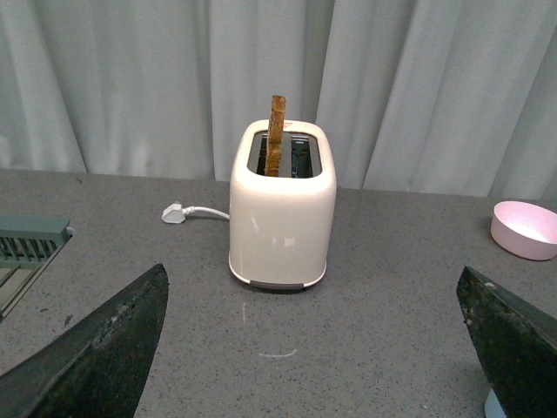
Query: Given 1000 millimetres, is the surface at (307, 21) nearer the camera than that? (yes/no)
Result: yes
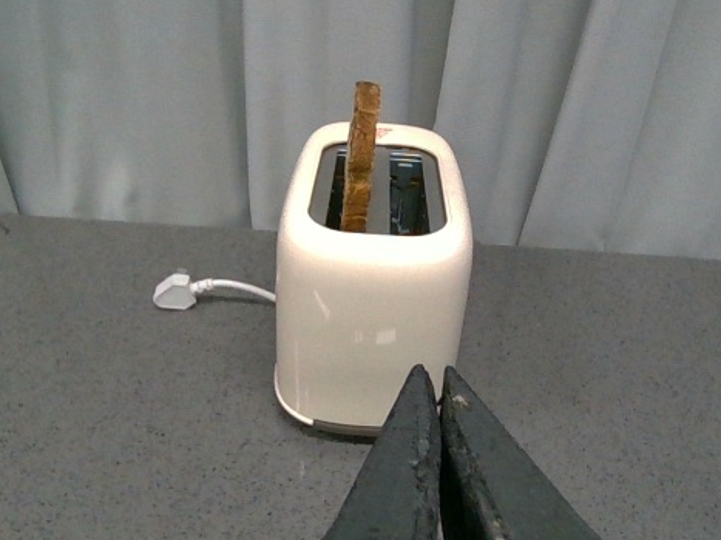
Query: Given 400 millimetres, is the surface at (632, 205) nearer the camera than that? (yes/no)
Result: no
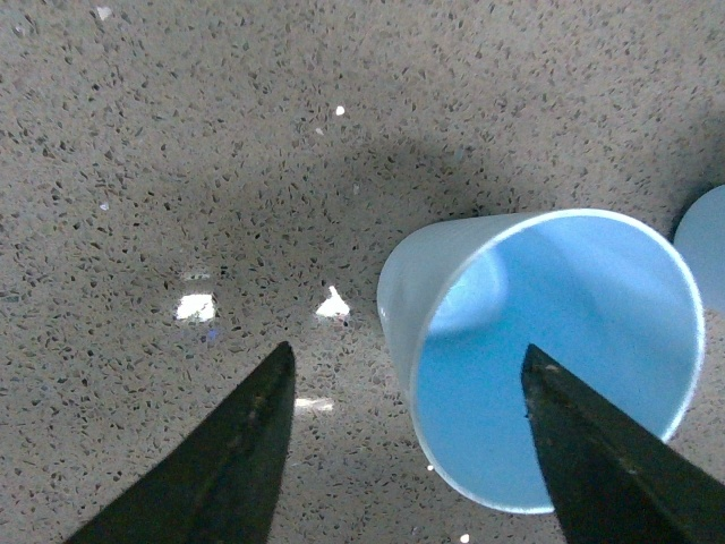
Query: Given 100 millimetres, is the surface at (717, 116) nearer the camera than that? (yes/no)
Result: no
